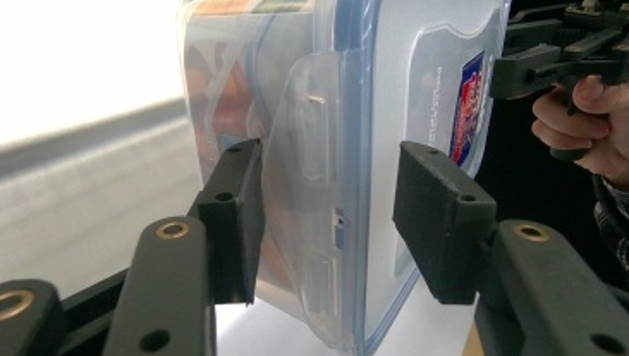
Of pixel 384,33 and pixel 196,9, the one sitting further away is pixel 196,9.
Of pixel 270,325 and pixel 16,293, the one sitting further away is pixel 270,325.
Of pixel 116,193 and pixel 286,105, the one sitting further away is pixel 116,193.
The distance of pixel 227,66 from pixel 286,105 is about 3.3 centimeters.
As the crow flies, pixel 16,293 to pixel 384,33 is 10.1 centimeters.
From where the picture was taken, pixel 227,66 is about 13.5 centimeters away.
